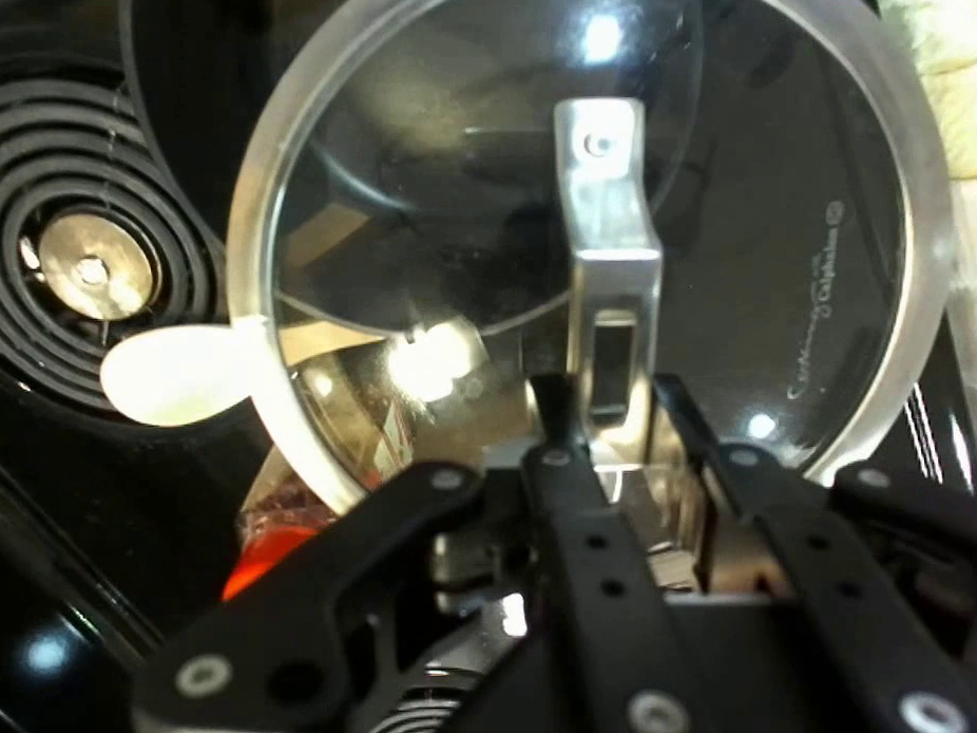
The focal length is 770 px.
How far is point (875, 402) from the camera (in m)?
0.196
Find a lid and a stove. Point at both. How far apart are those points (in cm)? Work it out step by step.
Lid: pixel (398, 243), depth ≈ 19.3 cm
Stove: pixel (14, 523), depth ≈ 50.6 cm
Difference in the image plane ≈ 31.2 cm
Depth difference = 50.6 - 19.3 = 31.3 cm
Straight-line distance = √(difference in the image plane² + depth difference²) = √(31.2² + 31.3²) = 44.2 cm
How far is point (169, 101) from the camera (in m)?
0.267
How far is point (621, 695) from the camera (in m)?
0.071
